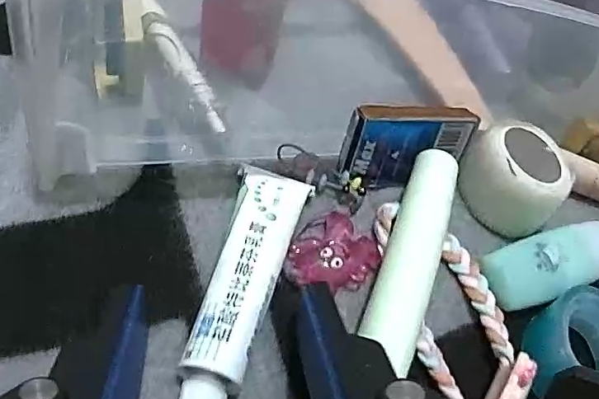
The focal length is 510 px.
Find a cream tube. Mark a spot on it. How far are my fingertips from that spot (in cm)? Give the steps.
Where the fingertips would meet: at (224, 301), depth ~ 13.1 cm
Cream tube: at (267, 208), depth ~ 14.1 cm
Forward = object depth - fingertip depth = 14.1 - 13.1 = 1.0 cm
Right of the fingertips ~ 1.2 cm
Down from the fingertips ~ -2.4 cm
Distance = sqrt(forward**2 + right**2 + down**2) = sqrt(1.0**2 + 1.2**2 + (-2.4)**2) = 2.9 cm
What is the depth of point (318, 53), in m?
0.130
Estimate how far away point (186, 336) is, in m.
0.124
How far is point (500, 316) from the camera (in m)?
0.131
